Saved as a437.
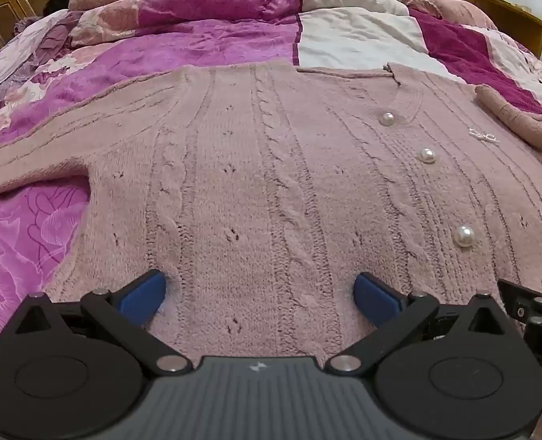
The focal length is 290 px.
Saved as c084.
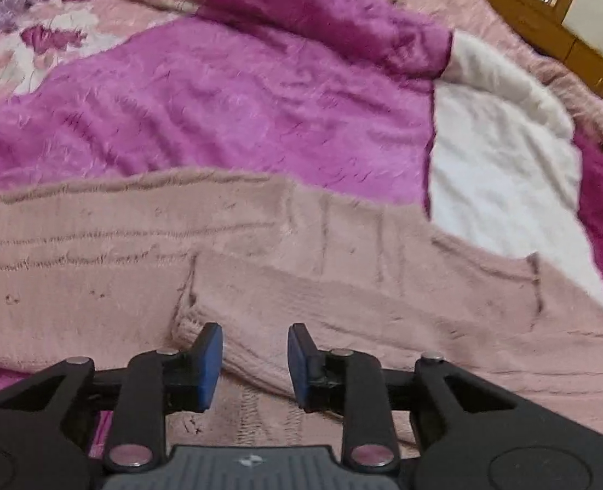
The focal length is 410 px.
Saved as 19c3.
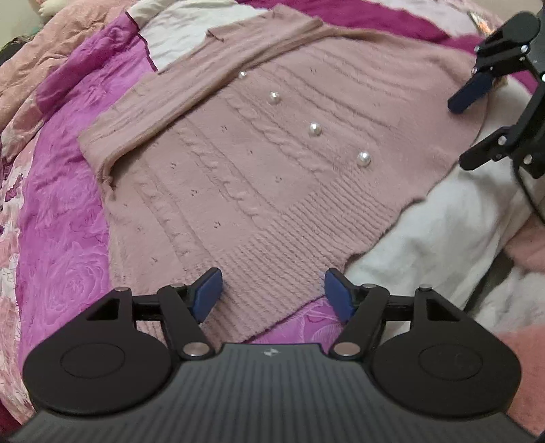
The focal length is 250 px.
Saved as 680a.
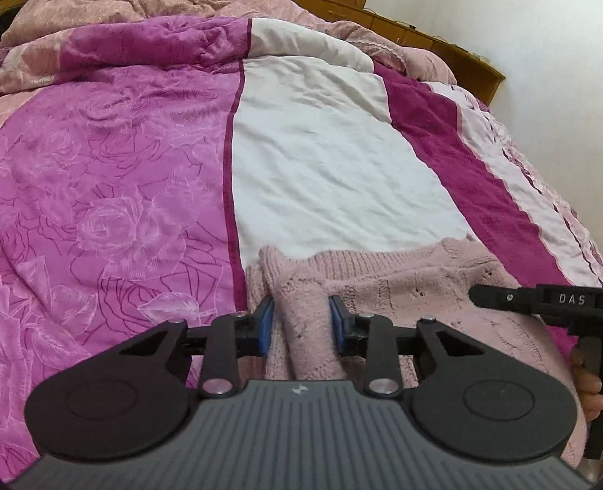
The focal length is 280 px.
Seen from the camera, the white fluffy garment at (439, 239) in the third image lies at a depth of 14.8 centimeters.
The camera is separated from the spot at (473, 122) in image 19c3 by 18.0 centimeters.
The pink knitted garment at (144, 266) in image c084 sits 22.4 centimeters from the camera.
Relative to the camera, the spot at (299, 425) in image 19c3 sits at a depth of 3.6 centimeters.
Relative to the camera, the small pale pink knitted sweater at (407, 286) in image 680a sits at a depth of 17.1 centimeters.
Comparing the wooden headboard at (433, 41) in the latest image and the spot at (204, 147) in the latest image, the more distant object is the wooden headboard at (433, 41) in the latest image.
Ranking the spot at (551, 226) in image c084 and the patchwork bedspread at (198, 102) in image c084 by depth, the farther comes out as the spot at (551, 226) in image c084.
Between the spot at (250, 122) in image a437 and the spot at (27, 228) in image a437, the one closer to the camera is the spot at (27, 228) in image a437.
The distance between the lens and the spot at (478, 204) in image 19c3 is 15.0 centimeters.
